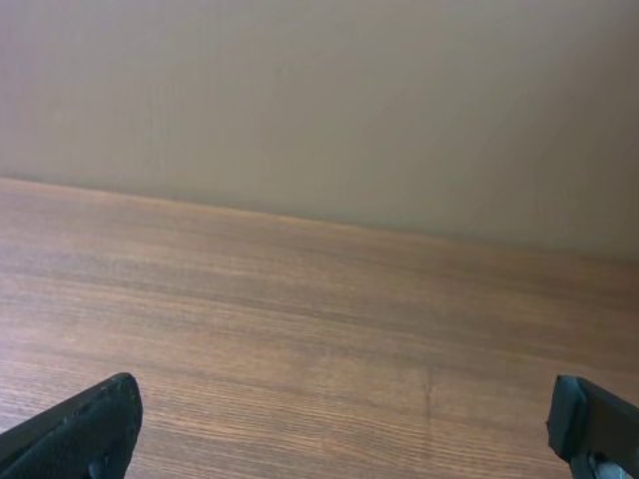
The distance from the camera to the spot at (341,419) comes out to 31.9cm.
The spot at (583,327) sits 44.5cm from the camera.
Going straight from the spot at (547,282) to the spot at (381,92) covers 32.8cm.
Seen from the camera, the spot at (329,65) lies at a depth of 56.0cm.
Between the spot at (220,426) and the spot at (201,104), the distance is 44.6cm.
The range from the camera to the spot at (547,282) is 52.9cm.
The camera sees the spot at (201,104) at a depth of 60.7cm.
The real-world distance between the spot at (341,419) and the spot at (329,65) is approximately 43.2cm.
